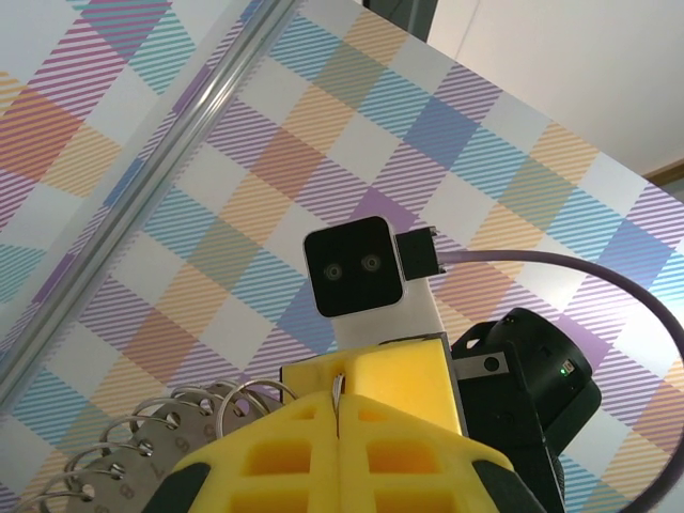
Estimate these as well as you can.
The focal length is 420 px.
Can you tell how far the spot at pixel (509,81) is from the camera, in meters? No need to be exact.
1.89
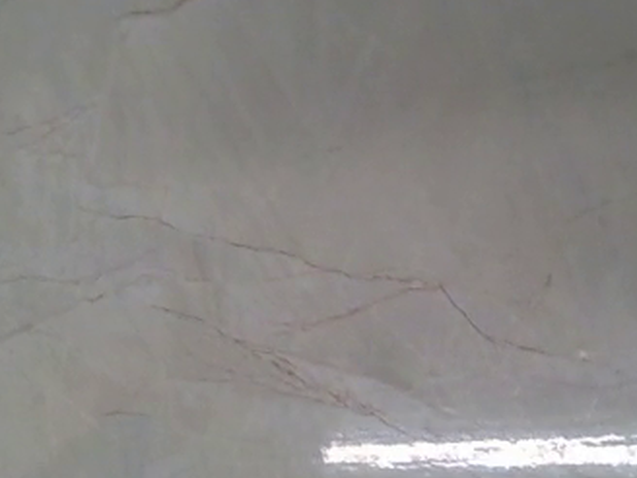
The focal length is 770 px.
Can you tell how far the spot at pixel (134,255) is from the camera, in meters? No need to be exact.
0.21
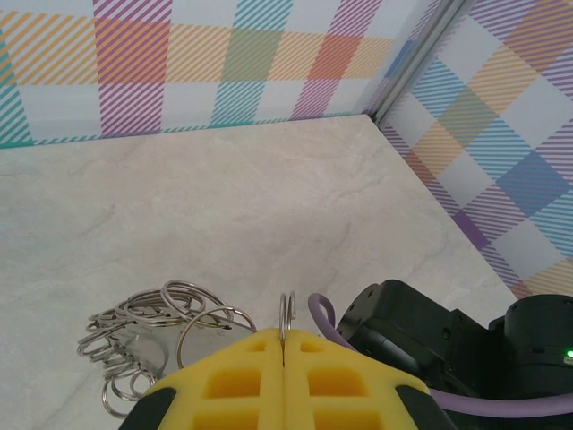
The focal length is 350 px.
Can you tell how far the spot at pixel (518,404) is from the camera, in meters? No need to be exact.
0.17
